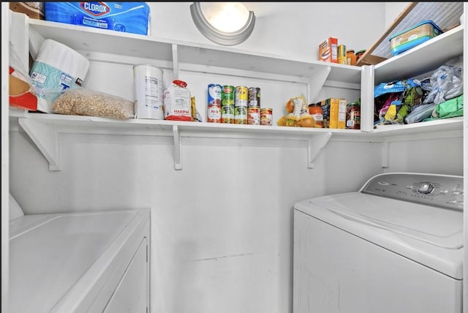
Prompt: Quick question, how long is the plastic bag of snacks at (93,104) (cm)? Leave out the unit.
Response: 36.5

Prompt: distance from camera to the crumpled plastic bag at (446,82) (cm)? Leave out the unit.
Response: 117.6

